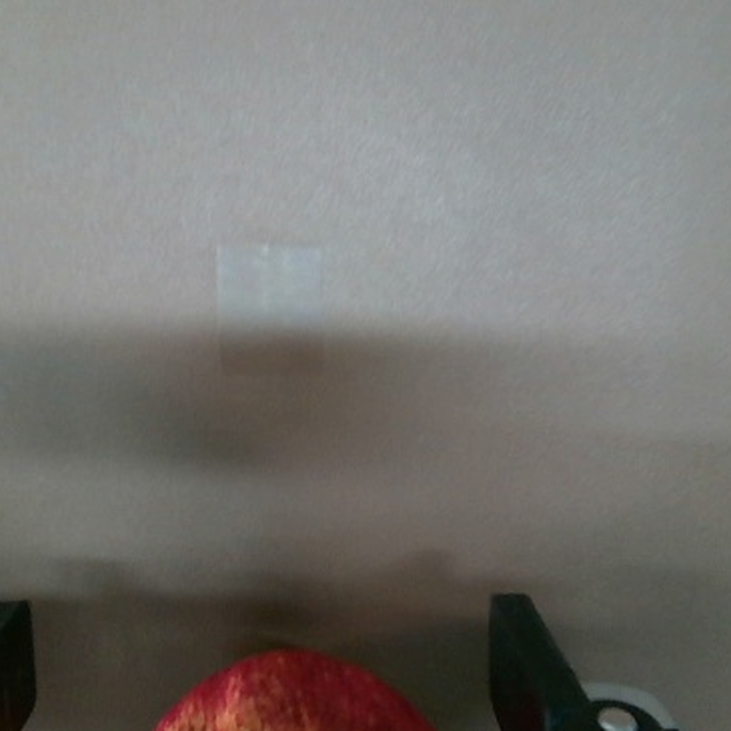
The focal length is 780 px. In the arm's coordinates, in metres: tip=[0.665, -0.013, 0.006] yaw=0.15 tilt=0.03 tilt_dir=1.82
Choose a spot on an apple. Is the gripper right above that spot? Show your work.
Apple: pixel (289, 721)
Going straight down, the gripper lands at: (270, 587)
Gap right in the picture ≈ 0.005 m
Gap up in the picture ≈ -0.013 m
Picture right, in the arm's axes = (cos(yaw), sin(yaw)) = (cos(0.15), sin(0.15)) = (0.989, 0.149)
Picture up, in the arm's axes = (-sin(yaw), cos(yaw)) = (-0.149, 0.989)
Move = gap right · picture right + gap up · picture up = 0.005 · (0.989, 0.149) + (-0.013) · (-0.149, 0.989) = (0.007, -0.012) m
Goal = tip + move = (0.665, -0.013) + (0.007, -0.012) = (0.672, -0.025) m
Distance to move = √(0.007² + (-0.012)²) = 0.014 m
Lined up (within 0.02 m)? 0.014 < 0.02, so yes
